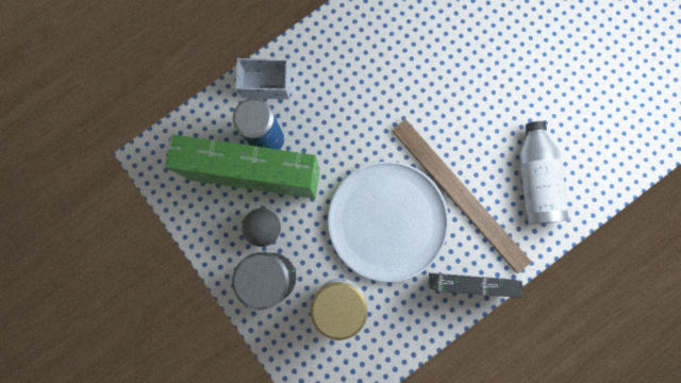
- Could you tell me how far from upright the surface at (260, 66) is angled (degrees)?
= 2
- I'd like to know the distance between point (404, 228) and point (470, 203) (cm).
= 10.5
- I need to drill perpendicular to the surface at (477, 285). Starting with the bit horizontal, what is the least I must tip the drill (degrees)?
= 90
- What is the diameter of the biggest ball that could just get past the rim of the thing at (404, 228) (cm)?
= 17.4
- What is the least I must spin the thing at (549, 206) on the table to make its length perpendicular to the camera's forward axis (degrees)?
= 85
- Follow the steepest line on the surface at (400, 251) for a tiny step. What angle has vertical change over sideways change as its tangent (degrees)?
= 0
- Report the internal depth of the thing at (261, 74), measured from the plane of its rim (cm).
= 4.4
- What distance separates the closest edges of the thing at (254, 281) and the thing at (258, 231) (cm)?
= 0.9
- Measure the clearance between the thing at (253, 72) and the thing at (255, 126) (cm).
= 3.9
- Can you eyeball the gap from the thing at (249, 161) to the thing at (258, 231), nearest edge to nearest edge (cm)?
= 2.8
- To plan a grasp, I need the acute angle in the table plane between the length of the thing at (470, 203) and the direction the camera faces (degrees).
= 37
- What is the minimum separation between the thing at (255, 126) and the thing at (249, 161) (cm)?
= 0.9
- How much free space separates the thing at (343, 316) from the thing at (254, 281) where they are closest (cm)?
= 3.5
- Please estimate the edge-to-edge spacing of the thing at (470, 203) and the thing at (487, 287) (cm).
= 1.7
